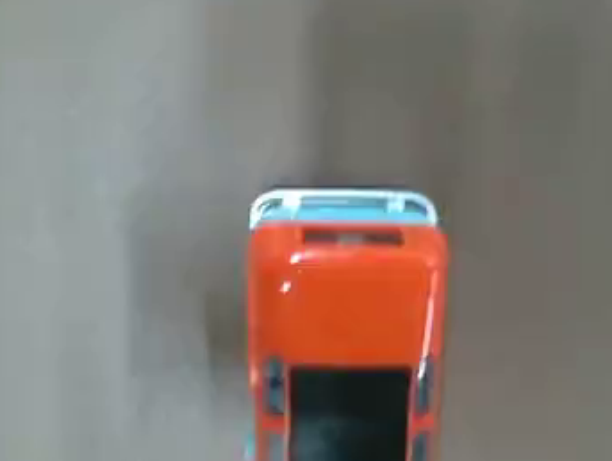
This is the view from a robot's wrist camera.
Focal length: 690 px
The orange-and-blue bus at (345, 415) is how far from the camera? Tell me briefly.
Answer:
Estimated at 15cm.
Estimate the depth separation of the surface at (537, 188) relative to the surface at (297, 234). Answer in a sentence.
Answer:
It's 5cm deeper.
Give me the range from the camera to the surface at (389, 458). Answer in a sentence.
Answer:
The surface at (389, 458) sits about 16cm away.
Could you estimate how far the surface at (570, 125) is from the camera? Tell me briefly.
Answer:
Looks like 20cm.
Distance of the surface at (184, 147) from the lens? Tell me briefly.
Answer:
Looks like 20cm.
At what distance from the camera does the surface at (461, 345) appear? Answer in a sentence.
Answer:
I'd say 21cm.
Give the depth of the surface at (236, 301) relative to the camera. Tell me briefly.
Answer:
Close to 21cm.
